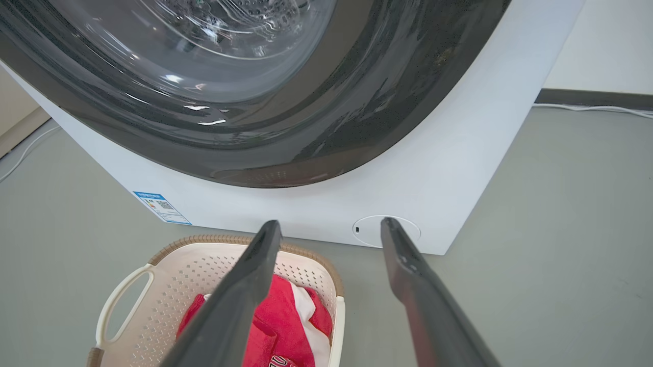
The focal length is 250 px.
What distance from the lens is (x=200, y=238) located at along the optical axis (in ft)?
1.235

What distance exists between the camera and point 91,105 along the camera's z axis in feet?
0.905

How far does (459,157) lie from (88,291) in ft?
2.330

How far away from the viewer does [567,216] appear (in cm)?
49.2

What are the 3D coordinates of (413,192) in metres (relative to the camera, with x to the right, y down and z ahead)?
(0.114, 0.012, 0.323)

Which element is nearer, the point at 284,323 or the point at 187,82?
the point at 187,82

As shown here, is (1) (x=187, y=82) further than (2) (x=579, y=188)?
No

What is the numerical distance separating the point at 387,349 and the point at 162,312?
1.193 feet

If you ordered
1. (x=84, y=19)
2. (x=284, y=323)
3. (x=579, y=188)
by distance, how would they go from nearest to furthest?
(x=84, y=19), (x=284, y=323), (x=579, y=188)

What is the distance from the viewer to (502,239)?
0.477 meters

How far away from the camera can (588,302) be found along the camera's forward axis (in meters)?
0.390

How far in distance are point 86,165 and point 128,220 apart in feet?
1.143

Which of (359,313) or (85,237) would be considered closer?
(359,313)

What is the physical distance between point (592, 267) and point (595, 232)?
0.282ft

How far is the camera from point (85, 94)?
269 millimetres

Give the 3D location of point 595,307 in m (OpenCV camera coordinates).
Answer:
(0.445, 0.205, 0.383)

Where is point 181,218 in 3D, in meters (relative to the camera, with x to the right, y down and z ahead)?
(-0.306, 0.075, 0.523)

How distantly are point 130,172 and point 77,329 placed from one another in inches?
12.85

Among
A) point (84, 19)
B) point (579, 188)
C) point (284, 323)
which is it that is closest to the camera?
point (84, 19)

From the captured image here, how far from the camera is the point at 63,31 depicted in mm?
238

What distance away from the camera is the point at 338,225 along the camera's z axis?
424 millimetres

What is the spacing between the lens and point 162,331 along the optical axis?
1.264ft

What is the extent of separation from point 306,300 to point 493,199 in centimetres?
45.2
